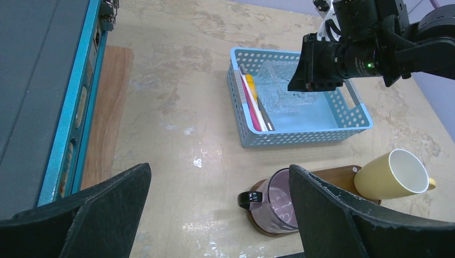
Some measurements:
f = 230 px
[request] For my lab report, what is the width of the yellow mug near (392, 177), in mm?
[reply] 77
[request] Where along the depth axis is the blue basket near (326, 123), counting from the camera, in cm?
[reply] 58
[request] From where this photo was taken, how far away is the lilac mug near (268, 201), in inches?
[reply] 13
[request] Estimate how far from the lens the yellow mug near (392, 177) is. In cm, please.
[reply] 39
